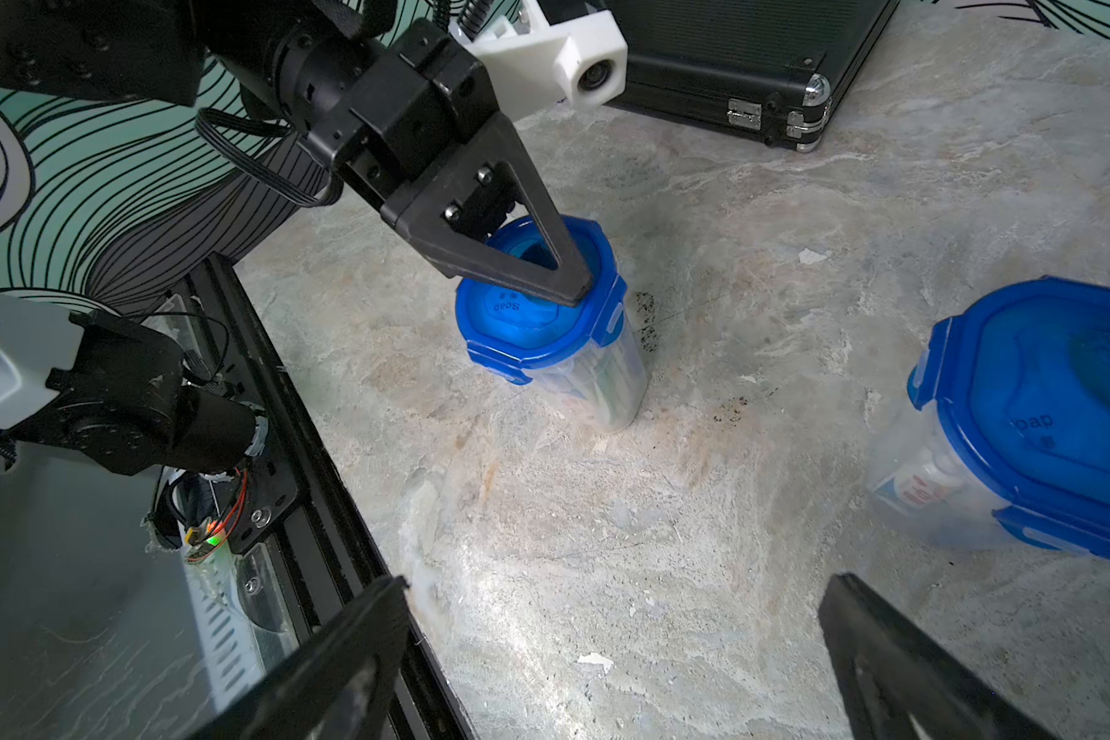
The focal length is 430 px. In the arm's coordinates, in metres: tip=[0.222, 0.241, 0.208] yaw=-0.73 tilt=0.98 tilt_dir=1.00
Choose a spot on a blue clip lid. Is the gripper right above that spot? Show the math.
Blue clip lid: at (1060, 374)
Spot straight below the gripper: (681, 603)
Gap right in the image ≈ 0.148 m
Gap up in the image ≈ 0.067 m
Image right, in the arm's axes = (cos(yaw), sin(yaw)) = (cos(-0.73), sin(-0.73)) = (0.745, -0.667)
Image up, in the arm's axes = (-sin(yaw), cos(yaw)) = (0.667, 0.745)
Move = gap right · image right + gap up · image up = 0.148 · (0.745, -0.667) + 0.067 · (0.667, 0.745) = (0.155, -0.049) m
Target = tip + move = (0.222, 0.241) + (0.155, -0.049) = (0.377, 0.192) m
Distance to move = √(0.155² + (-0.049)²) = 0.163 m
Lined up (within 0.02 m)? 0.163 ≥ 0.02, so no
